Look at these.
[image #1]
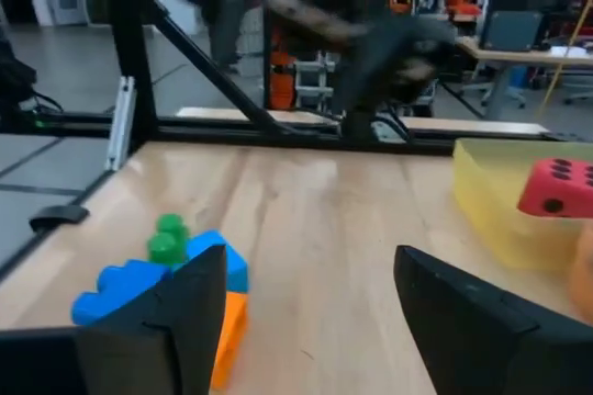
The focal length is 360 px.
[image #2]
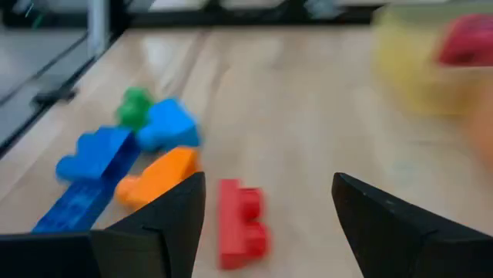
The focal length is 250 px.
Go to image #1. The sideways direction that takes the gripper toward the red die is right.
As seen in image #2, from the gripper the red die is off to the right.
